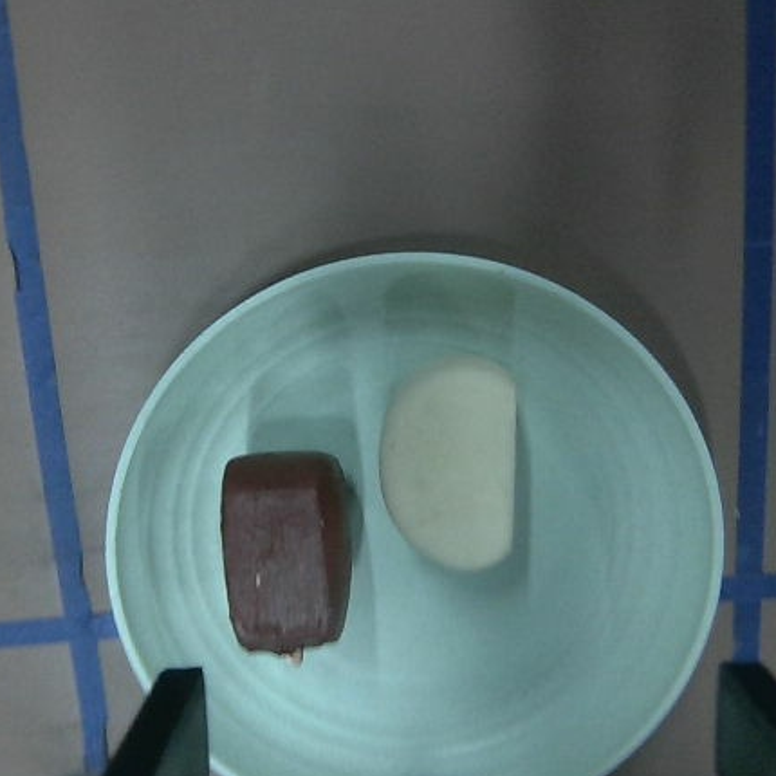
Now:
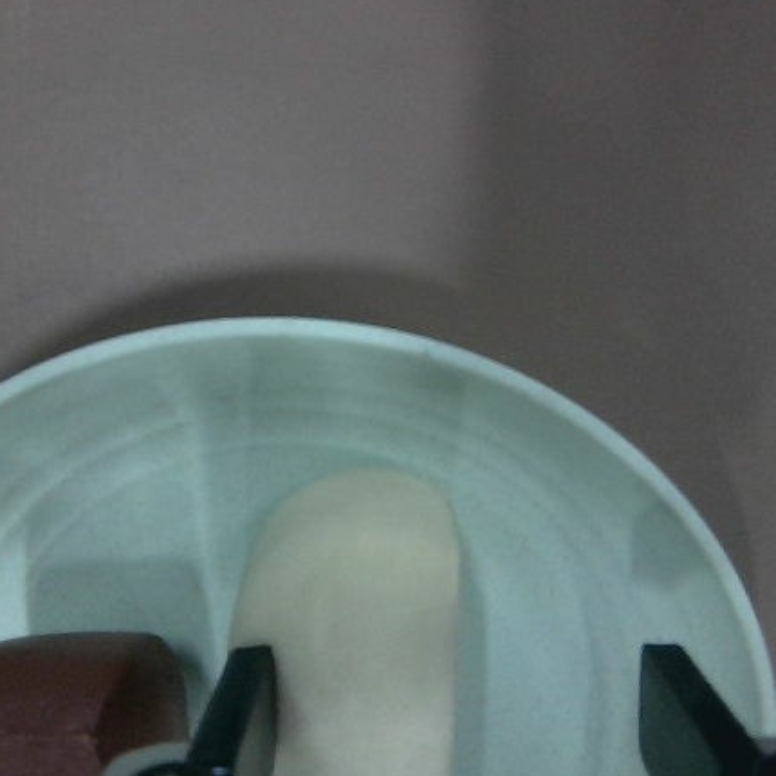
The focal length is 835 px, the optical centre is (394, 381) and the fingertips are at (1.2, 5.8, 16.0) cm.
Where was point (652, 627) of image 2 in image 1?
[641, 458]
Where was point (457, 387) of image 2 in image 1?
[517, 298]
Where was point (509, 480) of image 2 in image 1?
[549, 363]
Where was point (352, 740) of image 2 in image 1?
[452, 500]
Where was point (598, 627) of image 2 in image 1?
[608, 463]
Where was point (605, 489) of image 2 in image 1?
[609, 363]
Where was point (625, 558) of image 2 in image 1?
[623, 412]
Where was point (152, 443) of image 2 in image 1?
[329, 340]
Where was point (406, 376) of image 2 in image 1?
[486, 291]
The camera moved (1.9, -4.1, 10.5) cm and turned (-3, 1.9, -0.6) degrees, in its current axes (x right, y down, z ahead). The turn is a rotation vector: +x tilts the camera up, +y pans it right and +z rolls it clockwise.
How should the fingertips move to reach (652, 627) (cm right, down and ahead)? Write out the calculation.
Match in image 1: (641, 458)
Lens distortion: small
Without the rotation = (641, 458) rotated by (3, -1.9, 0.6) degrees = (610, 416)
Shift in y = 416 - 627 = -211 px
Pixels from centre = 416 - 381 = 35 px
Depth = (focal length * move down - pixels from centre * move ahead) / shift = (835 * (-4.1) - 35 * 10.5) / (-211) = (-3423.5 - 367.5) / (-211) = -3791 / (-211) = 18.0 cm
Right of the camera = (x - centre x) * depth / focal length = (652 - 394) * 18.0 / 835 = 5.6 cm
Down from the camera = (y - centre y) * depth / focal length = (627 - 381) * 18.0 / 835 = 5.3 cm
Offset = (right, down, depth) - fingertips = (5.6, 5.3, 18.0) - (1.2, 5.8, 16.0) = (4.4, -0.5, 2.0) cm
Between the fingers? no
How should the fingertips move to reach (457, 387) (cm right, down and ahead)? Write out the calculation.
Match in image 1: (517, 298)
Lens distortion: small
Without the rotation = (517, 298) rotated by (3, -1.9, 0.6) degrees = (491, 255)
Shift in y = 255 - 387 = -132 px
Pixels from centre = 255 - 381 = -126 px
Depth = (focal length * move down - pixels from centre * move ahead) / shift = (835 * (-4.1) - (-126) * 10.5) / (-132) = (-3423.5 - (-1323)) / (-132) = -2100.5 / (-132) = 15.9 cm
Right of the camera = (x - centre x) * depth / focal length = (457 - 394) * 15.9 / 835 = 1.2 cm
Down from the camera = (y - centre y) * depth / focal length = (387 - 381) * 15.9 / 835 = 0.1 cm
Offset = (right, down, depth) - fingertips = (1.2, 0.1, 15.9) - (1.2, 5.8, 16.0) = (0.0, -5.7, -0.1) cm
Between the fingers? no
